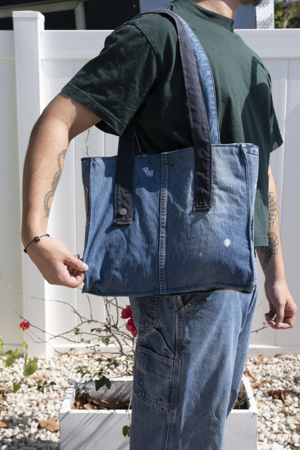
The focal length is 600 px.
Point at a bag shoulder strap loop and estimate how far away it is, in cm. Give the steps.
Position in the image: (195, 133)
Opposite edges: (129, 223), (183, 23)
Size in pixels = sqrt((183 - 129)**2 + (223 - 23)**2) = 207 px
Physical size ~ 48.4 cm
Depth = focal length * physical size / size in pixels = 600 * 48.4 / 207 = 140.3 cm
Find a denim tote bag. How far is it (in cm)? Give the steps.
Position in the image: (173, 204)
Opposite edges: (149, 294), (200, 44)
Size in pixels = sqrt((200 - 149)**2 + (294 - 44)**2) = 255 px
Physical size ~ 59.8 cm
Depth = focal length * physical size / size in pixels = 600 * 59.8 / 255 = 140.7 cm
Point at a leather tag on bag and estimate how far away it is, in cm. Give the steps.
Position in the image: (86, 201)
Opposite edges: (86, 188), (86, 218)
Size in pixels = 218 - 188 = 30 px
Physical size ~ 7.3 cm
Depth = focal length * physical size / size in pixels = 600 * 7.3 / 30 = 146.0 cm
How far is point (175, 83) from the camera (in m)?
1.419
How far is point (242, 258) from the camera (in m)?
1.391
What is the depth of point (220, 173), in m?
1.396
